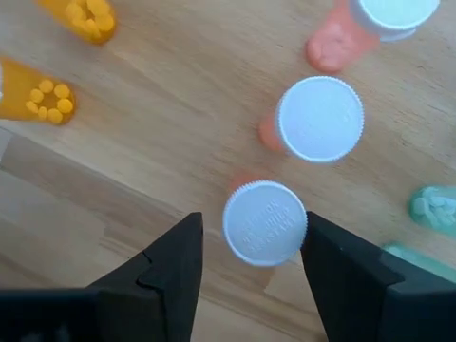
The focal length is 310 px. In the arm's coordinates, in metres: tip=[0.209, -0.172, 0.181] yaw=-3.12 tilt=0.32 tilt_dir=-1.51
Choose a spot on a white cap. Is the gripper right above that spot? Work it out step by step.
White cap: at (265, 215)
Where the gripper would land: (256, 223)
Gap right in the picture ≈ 0.001 m
Gap up in the picture ≈ 0.006 m
Picture right, in the arm's axes = (cos(yaw), sin(yaw)) = (cos(-3.12), sin(-3.12)) = (-1.000, -0.022)
Picture up, in the arm's axes = (-sin(yaw), cos(yaw)) = (0.022, -1.000)
Move = gap right × picture right + gap up × picture up = 0.001 × (-1.000, -0.022) + 0.006 × (0.022, -1.000) = (-0.001, -0.006) m
Goal = tip + move = (0.209, -0.172) + (-0.001, -0.006) = (0.208, -0.178) m
Length of the move = √((-0.001)² + (-0.006)²) = 0.006 m
Lined up (within 0.02 m)? 0.006 < 0.02, so yes
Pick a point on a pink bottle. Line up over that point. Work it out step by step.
Pink bottle: at (365, 23)
Where the gripper would land: (256, 223)
Gap right in the picture ≈ 0.031 m
Gap up in the picture ≈ 0.064 m
Picture right, in the arm's axes = (cos(yaw), sin(yaw)) = (cos(-3.12), sin(-3.12)) = (-1.000, -0.022)
Picture up, in the arm's axes = (-sin(yaw), cos(yaw)) = (0.022, -1.000)
Move = gap right × picture right + gap up × picture up = 0.031 × (-1.000, -0.022) + 0.064 × (0.022, -1.000) = (-0.030, -0.065) m
Goal = tip + move = (0.209, -0.172) + (-0.030, -0.065) = (0.179, -0.237) m
Length of the move = √((-0.030)² + (-0.065)²) = 0.072 m
Lined up to begin with (within 0.02 m)? 0.072 ≥ 0.02, so no
